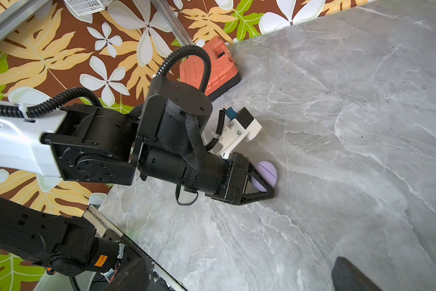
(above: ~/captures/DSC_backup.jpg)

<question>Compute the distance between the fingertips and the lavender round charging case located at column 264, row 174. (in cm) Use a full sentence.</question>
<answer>Measured at the fingertips, my distance to the lavender round charging case located at column 264, row 174 is 24.9 centimetres.</answer>
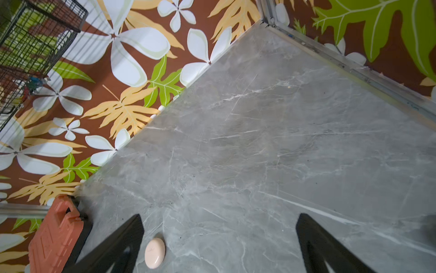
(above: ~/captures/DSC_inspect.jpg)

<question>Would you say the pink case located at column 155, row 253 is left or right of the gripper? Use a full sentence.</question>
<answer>The side of the gripper that the pink case located at column 155, row 253 is on is the left.</answer>
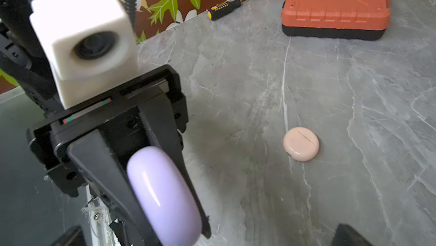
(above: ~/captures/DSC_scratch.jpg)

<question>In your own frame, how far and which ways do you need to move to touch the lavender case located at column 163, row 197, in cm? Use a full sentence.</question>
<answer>The three-part move needed to put the fingertips on the lavender case located at column 163, row 197 is 2.0 centimetres left, 0.2 centimetres up and 1.8 centimetres forward.</answer>
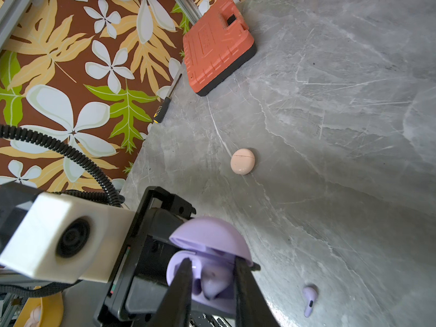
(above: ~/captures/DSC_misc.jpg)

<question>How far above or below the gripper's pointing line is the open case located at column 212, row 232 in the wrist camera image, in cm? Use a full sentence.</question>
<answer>Relative to where the jaws point in the wrist view, the open case located at column 212, row 232 is 1.3 centimetres up.</answer>
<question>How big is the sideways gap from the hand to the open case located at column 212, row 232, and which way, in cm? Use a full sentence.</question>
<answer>I need to move sideways to line up with the open case located at column 212, row 232, and the move is 0.1 centimetres right.</answer>
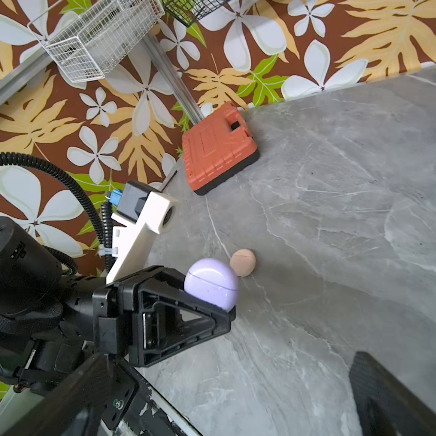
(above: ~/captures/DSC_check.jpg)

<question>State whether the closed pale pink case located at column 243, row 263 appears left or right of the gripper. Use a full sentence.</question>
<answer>The closed pale pink case located at column 243, row 263 is positioned to the gripper's right.</answer>
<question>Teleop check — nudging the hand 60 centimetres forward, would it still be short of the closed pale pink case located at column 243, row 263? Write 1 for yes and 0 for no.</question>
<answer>0</answer>
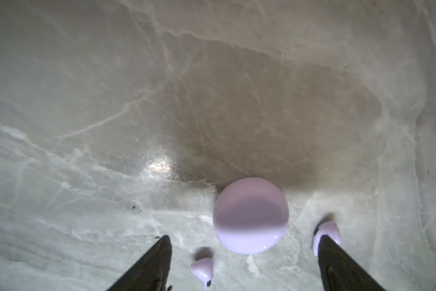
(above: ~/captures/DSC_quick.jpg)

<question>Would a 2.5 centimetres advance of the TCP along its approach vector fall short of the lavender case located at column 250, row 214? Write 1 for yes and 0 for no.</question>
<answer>0</answer>
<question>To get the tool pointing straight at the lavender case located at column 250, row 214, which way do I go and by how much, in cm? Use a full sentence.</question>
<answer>The gripper is lined up with the lavender case located at column 250, row 214 once it moves 0.4 centimetres right and 0.8 centimetres up.</answer>
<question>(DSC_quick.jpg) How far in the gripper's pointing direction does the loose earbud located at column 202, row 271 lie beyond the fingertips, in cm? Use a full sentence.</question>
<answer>The fingertips would draw even with the loose earbud located at column 202, row 271 after a forward move of 1.1 centimetres.</answer>
